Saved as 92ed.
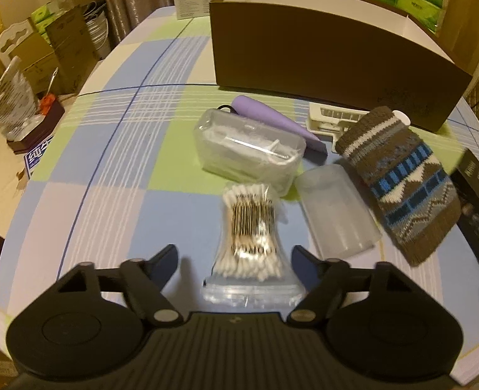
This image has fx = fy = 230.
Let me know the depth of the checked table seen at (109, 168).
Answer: 22 centimeters.
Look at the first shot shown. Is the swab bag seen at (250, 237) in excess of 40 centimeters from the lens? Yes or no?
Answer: No.
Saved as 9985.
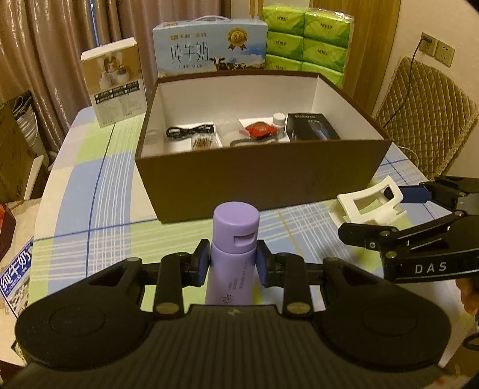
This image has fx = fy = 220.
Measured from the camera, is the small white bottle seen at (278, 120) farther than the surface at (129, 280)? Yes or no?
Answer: Yes.
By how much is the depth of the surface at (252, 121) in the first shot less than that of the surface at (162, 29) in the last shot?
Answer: 22 centimeters.
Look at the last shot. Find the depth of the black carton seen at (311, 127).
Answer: 39 centimeters.
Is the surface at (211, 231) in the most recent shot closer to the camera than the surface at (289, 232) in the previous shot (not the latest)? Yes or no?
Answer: No.
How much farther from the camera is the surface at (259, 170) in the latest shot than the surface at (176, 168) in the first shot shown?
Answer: 3 centimeters.
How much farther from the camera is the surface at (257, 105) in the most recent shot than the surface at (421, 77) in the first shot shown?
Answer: 26 centimeters.
